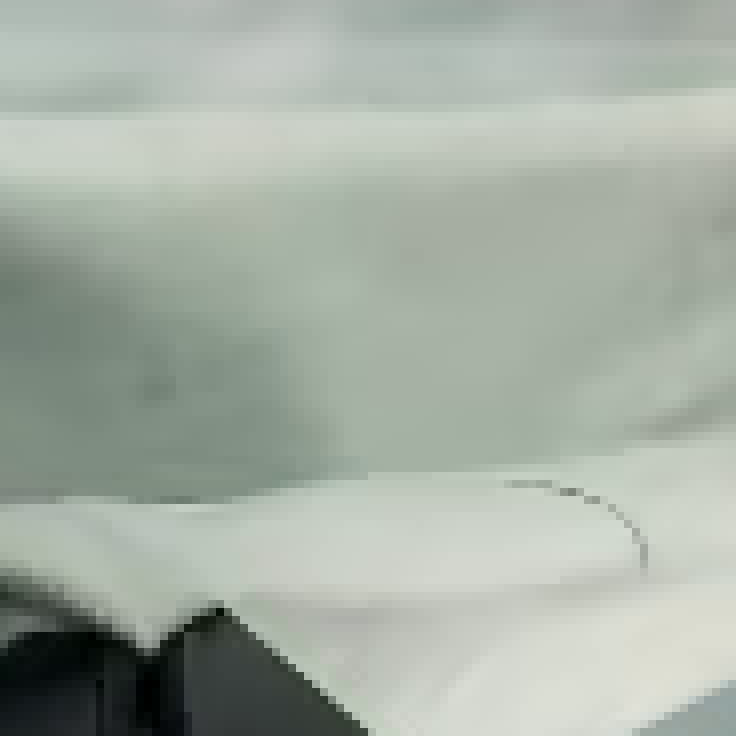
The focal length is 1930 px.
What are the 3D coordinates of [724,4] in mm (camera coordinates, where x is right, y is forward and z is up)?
(66, 365, 68)

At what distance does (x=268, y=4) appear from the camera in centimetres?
27.3

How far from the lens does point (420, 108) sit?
1.019 feet

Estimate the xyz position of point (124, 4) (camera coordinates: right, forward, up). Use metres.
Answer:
(-0.032, 0.252, 0.048)

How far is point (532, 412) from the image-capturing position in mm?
370

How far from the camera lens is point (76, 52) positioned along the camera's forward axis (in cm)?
24.9

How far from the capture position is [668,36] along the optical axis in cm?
35.5

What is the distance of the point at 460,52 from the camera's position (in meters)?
0.311

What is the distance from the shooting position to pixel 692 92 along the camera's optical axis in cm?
37.0

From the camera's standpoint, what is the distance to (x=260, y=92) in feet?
0.919

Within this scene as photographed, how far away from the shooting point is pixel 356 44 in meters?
0.291
